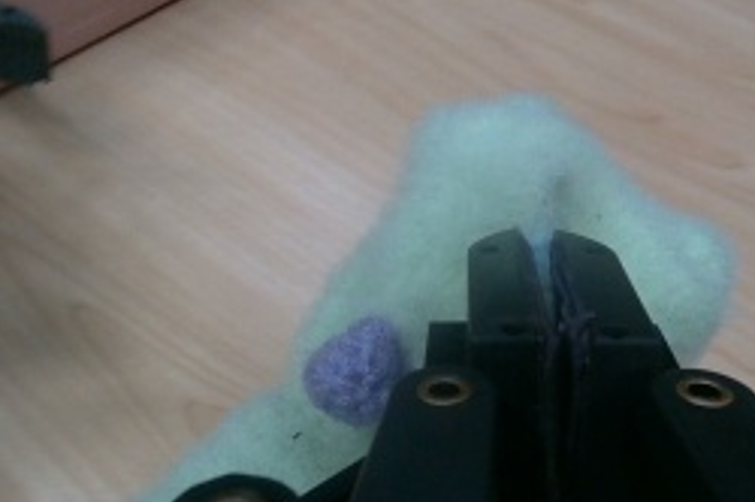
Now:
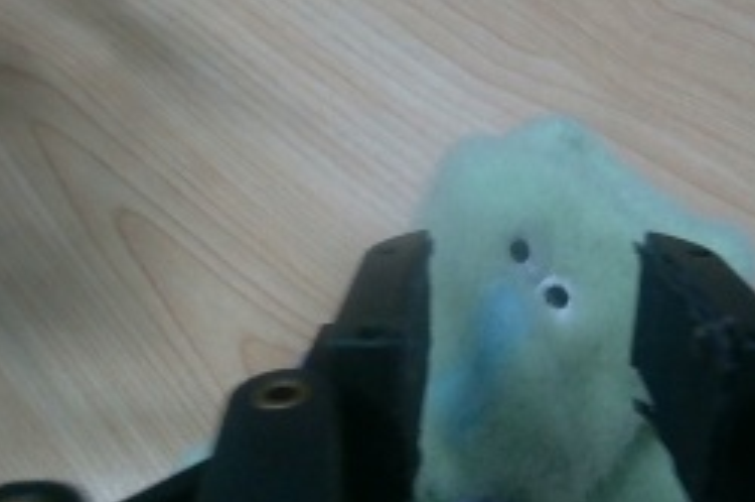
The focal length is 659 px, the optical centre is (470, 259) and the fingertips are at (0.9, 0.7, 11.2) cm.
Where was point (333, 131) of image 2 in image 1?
[253, 232]
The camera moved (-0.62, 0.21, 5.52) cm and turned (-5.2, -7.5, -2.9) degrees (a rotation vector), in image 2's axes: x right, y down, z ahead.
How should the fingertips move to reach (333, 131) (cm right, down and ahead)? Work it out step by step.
Match in image 1: (253, 232)
Lens distortion: small
Without the rotation = (253, 232) rotated by (5.2, 7.5, 2.9) degrees = (347, 165)
Shift in y = 165 - 131 = 34 px
Pixels from centre = 165 - 259 = -94 px
Depth = (focal length · move down - pixels from centre · move ahead) / shift = (659 · 0.21 - (-94) · 5.52) / 34 = (138.39 - (-518.88)) / 34 = 657.27 / 34 = 19.3 cm
Right of the camera = (x - centre x) · depth / focal length = (333 - 470) · 19.3 / 659 = -4.0 cm
Down from the camera = (y - centre y) · depth / focal length = (131 - 259) · 19.3 / 659 = -3.7 cm
Offset = (right, down, depth) - fingertips = (-4.0, -3.7, 19.3) - (0.9, 0.7, 11.2) = (-4.9, -4.4, 8.1) cm
Between the fingers? no
